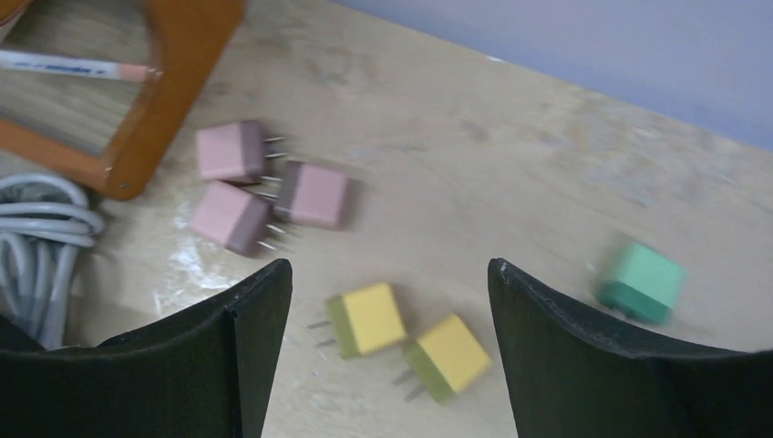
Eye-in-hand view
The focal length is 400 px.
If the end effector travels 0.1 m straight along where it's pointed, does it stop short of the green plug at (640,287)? No
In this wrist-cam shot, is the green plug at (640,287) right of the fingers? Yes
